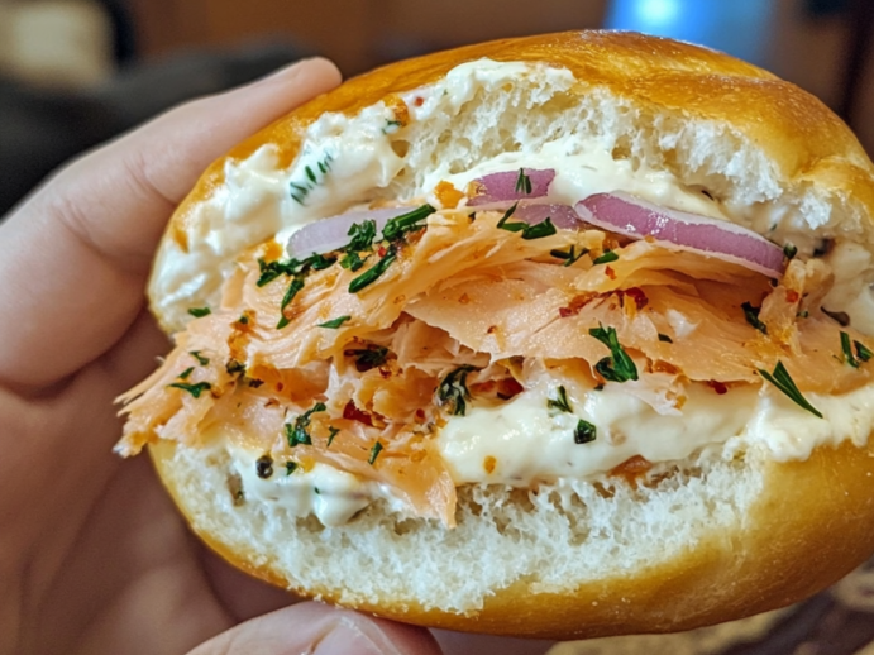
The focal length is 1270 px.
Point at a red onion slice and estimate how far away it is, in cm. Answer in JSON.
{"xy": [682, 230], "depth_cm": 16.5}
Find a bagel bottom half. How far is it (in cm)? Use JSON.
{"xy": [584, 535], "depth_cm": 16.8}
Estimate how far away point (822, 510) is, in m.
0.160
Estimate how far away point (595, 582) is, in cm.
16.4
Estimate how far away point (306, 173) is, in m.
0.179
